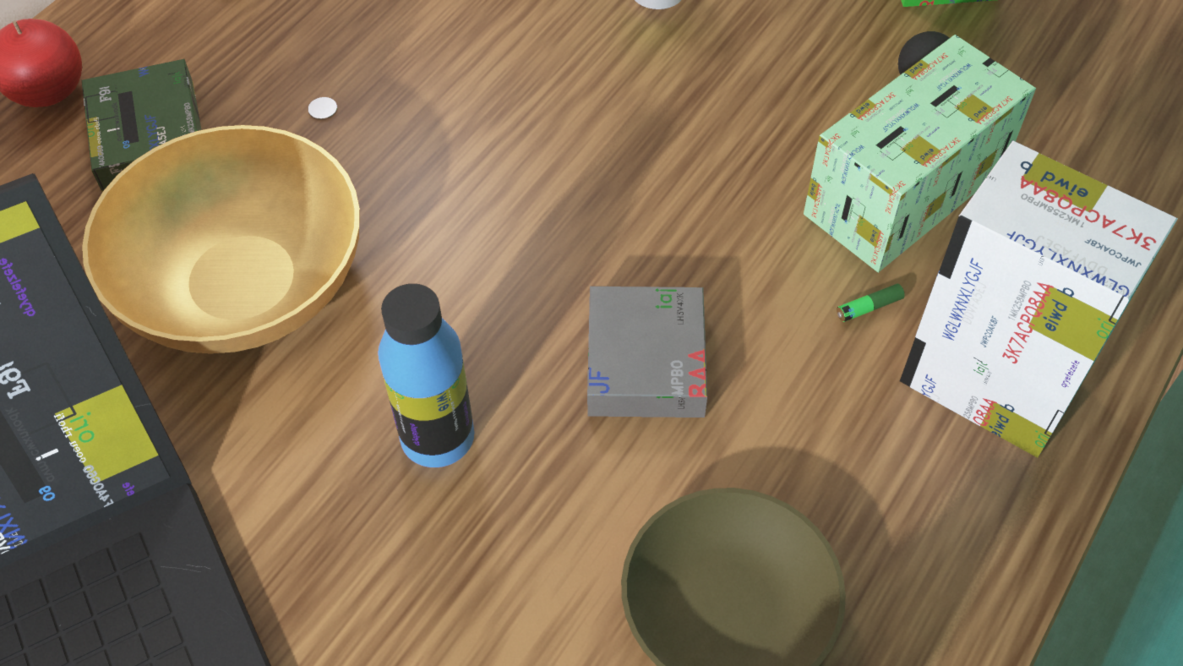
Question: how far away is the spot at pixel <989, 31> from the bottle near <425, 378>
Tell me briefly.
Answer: 53.5cm or so.

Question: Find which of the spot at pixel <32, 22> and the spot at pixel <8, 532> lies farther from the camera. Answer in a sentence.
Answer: That would be the spot at pixel <32, 22>.

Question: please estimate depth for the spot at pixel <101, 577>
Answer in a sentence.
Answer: That's 72.4cm.

